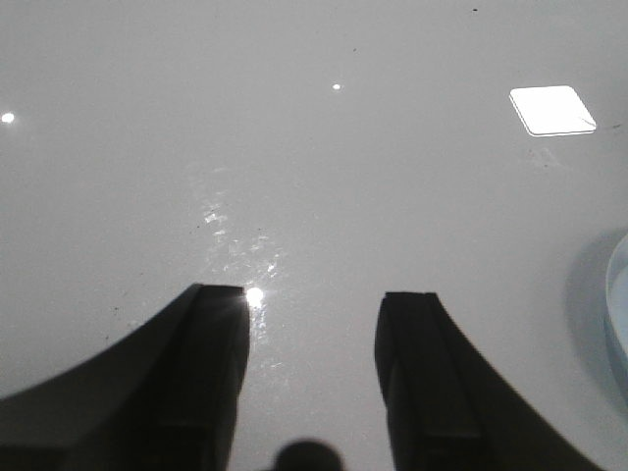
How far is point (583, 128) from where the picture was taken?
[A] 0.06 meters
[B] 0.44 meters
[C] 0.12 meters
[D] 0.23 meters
B
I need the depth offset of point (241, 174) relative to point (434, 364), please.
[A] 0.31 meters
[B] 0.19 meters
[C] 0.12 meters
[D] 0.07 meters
A
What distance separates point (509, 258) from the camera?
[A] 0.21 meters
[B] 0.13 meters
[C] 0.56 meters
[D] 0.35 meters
D
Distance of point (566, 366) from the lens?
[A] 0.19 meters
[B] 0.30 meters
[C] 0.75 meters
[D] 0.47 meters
B
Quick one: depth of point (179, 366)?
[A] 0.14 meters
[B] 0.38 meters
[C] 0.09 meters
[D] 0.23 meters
C
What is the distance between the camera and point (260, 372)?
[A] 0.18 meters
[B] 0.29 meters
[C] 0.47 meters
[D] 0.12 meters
B
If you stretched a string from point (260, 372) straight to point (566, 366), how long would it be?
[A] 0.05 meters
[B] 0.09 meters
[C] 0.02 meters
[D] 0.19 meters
D
